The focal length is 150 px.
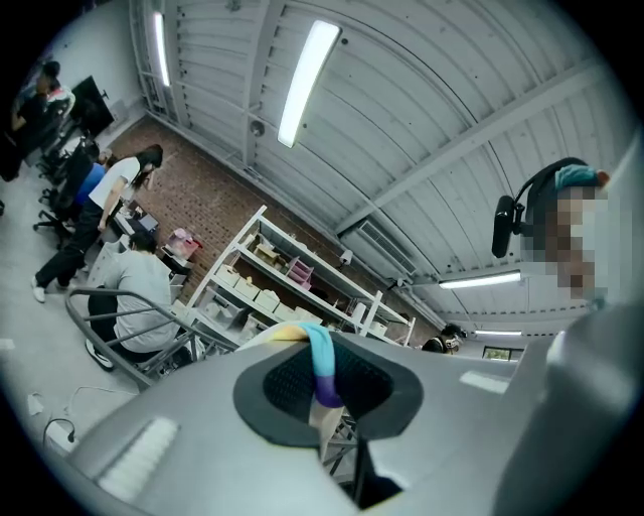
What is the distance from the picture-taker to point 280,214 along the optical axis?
243.7 cm

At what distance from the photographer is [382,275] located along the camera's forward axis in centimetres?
290.0

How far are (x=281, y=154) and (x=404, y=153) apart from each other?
1.706 meters

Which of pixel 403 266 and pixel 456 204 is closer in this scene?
pixel 456 204

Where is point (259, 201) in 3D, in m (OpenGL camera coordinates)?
(-1.025, 0.949, -2.333)

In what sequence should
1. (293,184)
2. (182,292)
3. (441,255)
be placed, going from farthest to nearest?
1. (293,184)
2. (441,255)
3. (182,292)

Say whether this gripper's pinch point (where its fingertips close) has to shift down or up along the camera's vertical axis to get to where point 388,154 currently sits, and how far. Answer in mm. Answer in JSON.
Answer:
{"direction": "up", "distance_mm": 1129}

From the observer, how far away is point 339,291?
100.94 inches

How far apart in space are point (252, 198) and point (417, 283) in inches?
136.17

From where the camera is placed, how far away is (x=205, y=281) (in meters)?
1.323

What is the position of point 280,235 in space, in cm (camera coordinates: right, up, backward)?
(-48.4, 27.2, -175.9)

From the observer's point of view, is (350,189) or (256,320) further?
(350,189)

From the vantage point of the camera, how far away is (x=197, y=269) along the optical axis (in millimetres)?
1809

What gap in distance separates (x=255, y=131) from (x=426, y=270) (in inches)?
134.03

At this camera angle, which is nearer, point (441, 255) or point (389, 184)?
point (389, 184)

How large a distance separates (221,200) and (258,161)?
0.951 m

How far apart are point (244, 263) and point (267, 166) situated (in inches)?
67.88

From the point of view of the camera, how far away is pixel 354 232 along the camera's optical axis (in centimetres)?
225.5

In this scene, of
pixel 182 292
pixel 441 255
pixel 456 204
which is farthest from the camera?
pixel 441 255

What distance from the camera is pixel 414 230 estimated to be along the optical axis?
78.09 inches

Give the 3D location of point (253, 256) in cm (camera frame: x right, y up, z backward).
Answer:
(-73.1, 1.9, -155.7)

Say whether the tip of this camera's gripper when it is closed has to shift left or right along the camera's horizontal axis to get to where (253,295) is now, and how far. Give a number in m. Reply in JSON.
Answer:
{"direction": "left", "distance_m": 0.723}

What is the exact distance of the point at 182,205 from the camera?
1824 millimetres

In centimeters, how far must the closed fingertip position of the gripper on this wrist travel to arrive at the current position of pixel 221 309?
169.8

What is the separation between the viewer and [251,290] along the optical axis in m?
1.493

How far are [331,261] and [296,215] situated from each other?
101.1 cm

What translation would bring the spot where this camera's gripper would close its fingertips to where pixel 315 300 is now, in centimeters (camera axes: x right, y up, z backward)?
(-7.3, -45.1, -164.8)
